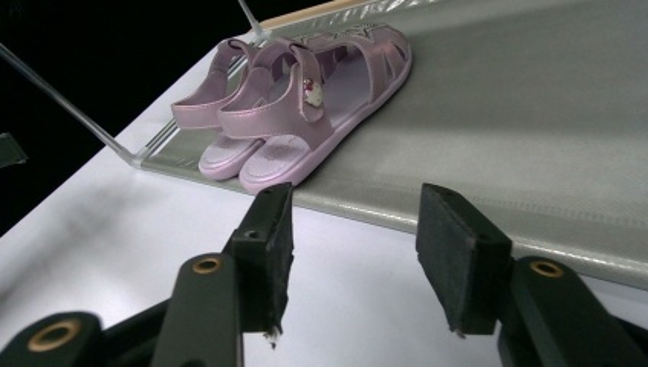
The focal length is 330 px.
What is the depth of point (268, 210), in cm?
8.6
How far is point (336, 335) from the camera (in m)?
0.145
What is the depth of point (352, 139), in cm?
23.0
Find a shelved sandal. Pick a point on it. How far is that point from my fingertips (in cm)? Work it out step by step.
Where the fingertips would meet: at (349, 202), depth ≈ 11.2 cm
Shelved sandal: at (303, 118), depth ≈ 19.1 cm
Ahead = object depth − fingertip depth = 19.1 − 11.2 = 7.9 cm
Right of the fingertips ≈ -2.0 cm
Down from the fingertips ≈ -4.4 cm
Distance = √(ahead² + right² + down²) = √(7.9² + (-2.0)² + (-4.4)²) = 9.3 cm
